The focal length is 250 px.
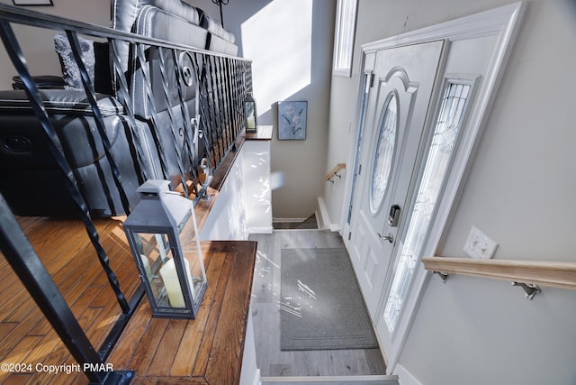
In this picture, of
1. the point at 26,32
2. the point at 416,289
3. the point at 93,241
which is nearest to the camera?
the point at 93,241

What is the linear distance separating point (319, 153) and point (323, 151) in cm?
9

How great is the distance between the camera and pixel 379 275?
2035 millimetres

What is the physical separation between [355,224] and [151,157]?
2.18 m

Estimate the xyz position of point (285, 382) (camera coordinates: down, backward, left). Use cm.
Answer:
(132, -172, 2)

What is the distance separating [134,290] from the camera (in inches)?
37.4

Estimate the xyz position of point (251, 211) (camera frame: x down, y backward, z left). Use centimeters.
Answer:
(26, -345, 51)

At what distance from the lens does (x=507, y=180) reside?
87 cm

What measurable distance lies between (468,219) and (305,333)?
1.71m

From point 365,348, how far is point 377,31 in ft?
8.76

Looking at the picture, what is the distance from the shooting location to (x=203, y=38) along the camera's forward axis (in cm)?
179

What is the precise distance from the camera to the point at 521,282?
0.78 meters

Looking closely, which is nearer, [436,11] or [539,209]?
[539,209]

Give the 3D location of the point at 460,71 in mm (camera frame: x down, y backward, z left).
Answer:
(-532, -1095, -761)

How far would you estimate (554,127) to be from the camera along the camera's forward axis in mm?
712

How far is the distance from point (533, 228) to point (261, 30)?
4422mm

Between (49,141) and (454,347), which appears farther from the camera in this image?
(454,347)

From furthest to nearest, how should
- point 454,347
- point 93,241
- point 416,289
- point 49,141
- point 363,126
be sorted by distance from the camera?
point 363,126, point 416,289, point 454,347, point 93,241, point 49,141

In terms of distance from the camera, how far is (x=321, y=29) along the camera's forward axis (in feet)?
13.0

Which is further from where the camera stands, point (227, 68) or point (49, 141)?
point (227, 68)

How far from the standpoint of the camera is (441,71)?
1.24m

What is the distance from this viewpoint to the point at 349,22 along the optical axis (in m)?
3.24

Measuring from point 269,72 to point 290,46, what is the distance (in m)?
0.53
